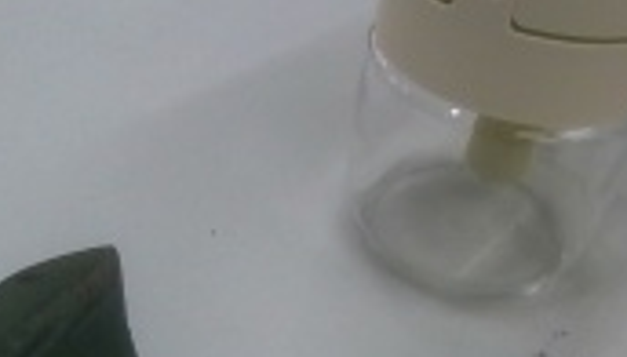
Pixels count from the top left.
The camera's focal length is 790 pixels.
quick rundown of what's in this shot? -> A clear container with a cream top stands on a white surface, with a dark green pointed tip poking in at the lower left.
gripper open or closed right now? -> Can't tell from this view
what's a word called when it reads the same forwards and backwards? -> It's called a palindrome.
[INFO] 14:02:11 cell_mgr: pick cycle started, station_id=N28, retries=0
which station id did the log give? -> N28
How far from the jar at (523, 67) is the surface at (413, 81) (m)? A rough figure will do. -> Looks like 0.03 metres.
